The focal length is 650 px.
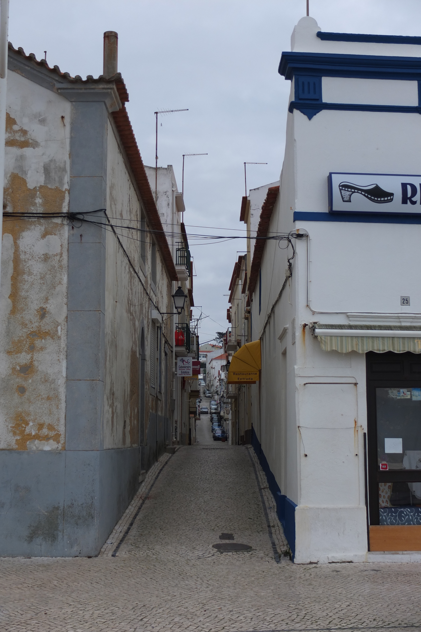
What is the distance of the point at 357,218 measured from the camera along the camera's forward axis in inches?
376

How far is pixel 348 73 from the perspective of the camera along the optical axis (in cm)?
978

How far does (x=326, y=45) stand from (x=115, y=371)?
611cm

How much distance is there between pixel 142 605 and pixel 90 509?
2.48m

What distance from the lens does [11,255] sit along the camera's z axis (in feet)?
31.3

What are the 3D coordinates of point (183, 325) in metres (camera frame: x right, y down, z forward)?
(-1.41, 0.49, 33.59)

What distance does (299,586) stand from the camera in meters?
7.50

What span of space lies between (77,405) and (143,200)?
648 centimetres

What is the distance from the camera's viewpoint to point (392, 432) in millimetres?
9281

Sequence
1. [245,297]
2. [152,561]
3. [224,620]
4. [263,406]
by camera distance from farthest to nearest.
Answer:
[245,297] → [263,406] → [152,561] → [224,620]

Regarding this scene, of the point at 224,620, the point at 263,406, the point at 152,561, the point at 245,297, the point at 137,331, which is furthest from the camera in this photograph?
the point at 245,297

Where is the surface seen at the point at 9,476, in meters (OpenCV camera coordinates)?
(-2.80, 2.24, 9.05)

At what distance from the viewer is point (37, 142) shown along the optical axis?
9.68m

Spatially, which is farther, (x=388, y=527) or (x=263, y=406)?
(x=263, y=406)

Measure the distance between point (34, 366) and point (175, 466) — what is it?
7918 mm

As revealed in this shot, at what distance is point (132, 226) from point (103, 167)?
11.5 feet

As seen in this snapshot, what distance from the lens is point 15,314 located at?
9383mm

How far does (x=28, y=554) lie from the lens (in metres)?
8.85

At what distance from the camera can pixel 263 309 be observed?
16750 millimetres

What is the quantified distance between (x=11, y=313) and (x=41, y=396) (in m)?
1.28

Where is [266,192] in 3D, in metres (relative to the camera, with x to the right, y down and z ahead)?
(2.45, -5.46, 28.61)

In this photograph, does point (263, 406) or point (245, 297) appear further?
point (245, 297)
